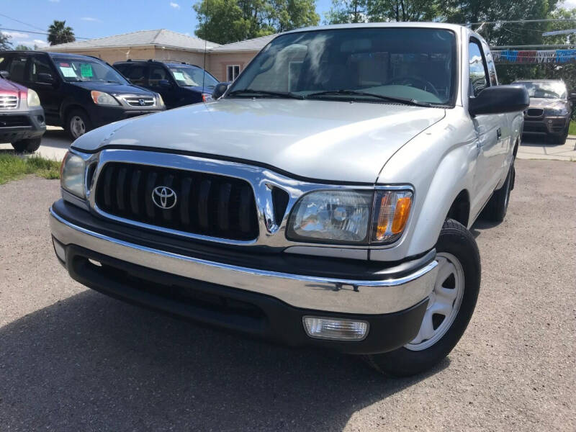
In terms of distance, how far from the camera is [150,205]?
2.23m

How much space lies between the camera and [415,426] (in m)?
2.17

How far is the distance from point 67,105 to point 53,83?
591 mm

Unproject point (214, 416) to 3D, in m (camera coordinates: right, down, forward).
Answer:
(-0.32, 0.87, 2.20)

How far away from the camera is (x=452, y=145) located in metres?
2.49

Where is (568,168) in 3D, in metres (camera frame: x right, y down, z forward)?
(5.31, -0.91, 9.62)

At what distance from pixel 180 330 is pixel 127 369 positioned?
17.6 inches

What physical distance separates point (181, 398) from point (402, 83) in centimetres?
220

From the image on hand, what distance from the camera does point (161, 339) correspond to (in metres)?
2.81

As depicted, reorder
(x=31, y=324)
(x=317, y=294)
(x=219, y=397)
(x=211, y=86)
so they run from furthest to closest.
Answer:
(x=211, y=86), (x=31, y=324), (x=219, y=397), (x=317, y=294)

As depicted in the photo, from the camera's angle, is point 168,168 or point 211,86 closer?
point 168,168

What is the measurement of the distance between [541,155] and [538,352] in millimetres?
10189

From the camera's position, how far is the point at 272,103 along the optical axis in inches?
121

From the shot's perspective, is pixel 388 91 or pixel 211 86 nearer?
pixel 388 91

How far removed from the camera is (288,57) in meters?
3.67

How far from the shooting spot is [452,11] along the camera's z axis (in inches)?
1533

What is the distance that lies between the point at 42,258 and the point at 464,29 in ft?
11.6

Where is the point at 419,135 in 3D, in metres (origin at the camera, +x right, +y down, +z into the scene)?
(0.60, -0.36, 2.31)

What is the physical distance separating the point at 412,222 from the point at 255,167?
653 millimetres

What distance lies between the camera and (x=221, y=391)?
7.80 ft

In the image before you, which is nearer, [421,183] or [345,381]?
[421,183]

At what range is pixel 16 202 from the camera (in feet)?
18.1

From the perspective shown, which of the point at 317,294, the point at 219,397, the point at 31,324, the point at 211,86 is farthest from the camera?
the point at 211,86
